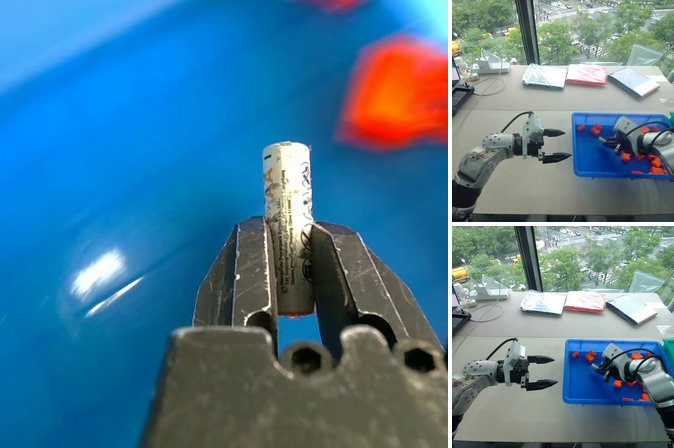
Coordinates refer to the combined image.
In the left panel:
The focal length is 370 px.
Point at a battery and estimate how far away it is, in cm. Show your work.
Pixel: (288, 200)
Endpoints: (285, 142), (294, 314)
Size in the image = sqrt((294 - 285)^2 + (314 - 142)^2) = 172 px
Actual size: about 4.7 cm
Depth = focal length * actual size / size in the image = 370 * 4.7 / 172 = 10.1 cm
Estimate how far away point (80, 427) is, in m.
0.11
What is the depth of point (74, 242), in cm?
12.7
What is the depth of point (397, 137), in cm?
13.0
